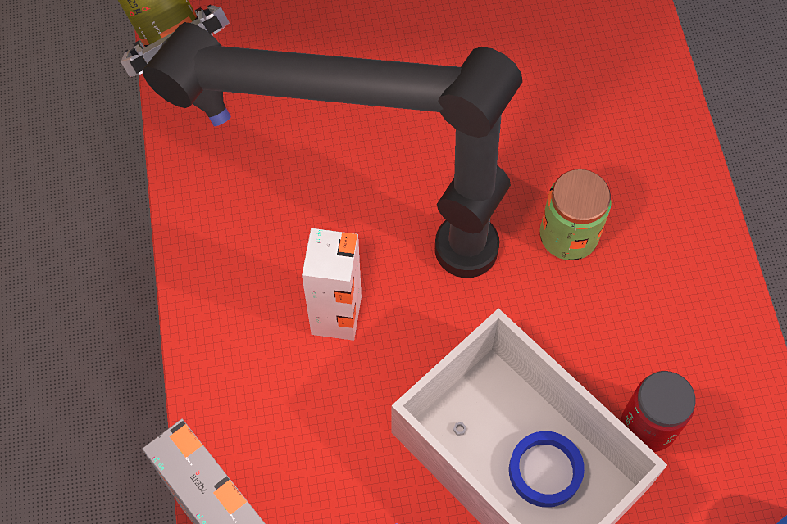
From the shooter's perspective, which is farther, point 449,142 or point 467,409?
point 449,142

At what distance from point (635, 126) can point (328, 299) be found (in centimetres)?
60.8

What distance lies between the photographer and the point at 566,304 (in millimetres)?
1722

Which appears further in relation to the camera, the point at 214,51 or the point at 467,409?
the point at 467,409

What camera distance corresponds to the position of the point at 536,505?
62.60 inches

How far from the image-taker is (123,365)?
2.593 metres

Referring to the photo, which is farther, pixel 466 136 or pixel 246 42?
pixel 246 42

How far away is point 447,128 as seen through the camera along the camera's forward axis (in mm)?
1851

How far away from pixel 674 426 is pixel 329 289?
0.484 m

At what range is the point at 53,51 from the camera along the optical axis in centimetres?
295.3

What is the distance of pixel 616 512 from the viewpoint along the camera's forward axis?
1.470 metres

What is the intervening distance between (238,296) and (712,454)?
71.0 centimetres

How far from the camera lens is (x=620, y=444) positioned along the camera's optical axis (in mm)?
1548

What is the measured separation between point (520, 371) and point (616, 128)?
1.470 ft

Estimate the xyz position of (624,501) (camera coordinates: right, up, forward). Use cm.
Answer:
(29.0, -30.1, 147.6)

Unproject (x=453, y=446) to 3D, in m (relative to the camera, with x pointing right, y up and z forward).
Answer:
(0.083, -0.256, 1.626)

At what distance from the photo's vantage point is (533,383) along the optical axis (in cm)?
164.9
